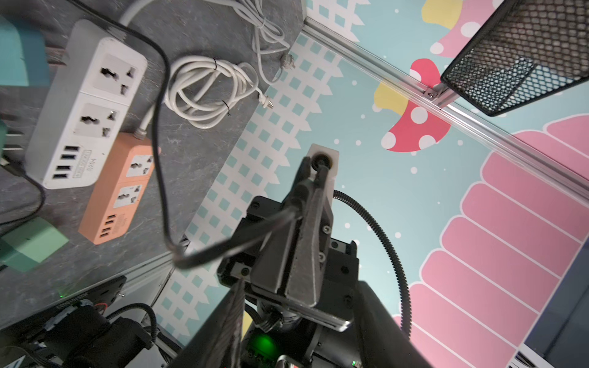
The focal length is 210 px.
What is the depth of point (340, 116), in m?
0.624
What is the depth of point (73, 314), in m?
0.340
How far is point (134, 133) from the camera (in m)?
0.291
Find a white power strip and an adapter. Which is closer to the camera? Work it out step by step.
White power strip: at (95, 86), depth ≈ 19.8 cm
Adapter: at (119, 188), depth ≈ 28.4 cm
Compare the depths: 19.8 < 28.4
Answer: white power strip
